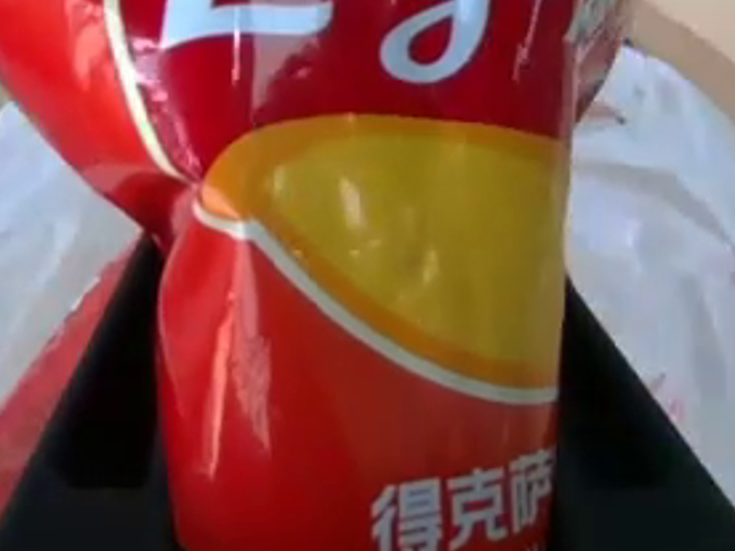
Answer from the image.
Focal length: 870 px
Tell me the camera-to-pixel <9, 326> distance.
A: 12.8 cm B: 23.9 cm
B

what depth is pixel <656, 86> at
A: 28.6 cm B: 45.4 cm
A

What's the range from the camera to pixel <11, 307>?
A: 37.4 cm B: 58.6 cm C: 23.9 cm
C

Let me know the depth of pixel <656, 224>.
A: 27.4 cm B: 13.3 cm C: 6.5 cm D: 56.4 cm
A

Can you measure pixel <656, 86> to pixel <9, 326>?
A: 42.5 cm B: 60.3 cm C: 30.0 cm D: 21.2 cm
D

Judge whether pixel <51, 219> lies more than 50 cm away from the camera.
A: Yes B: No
B

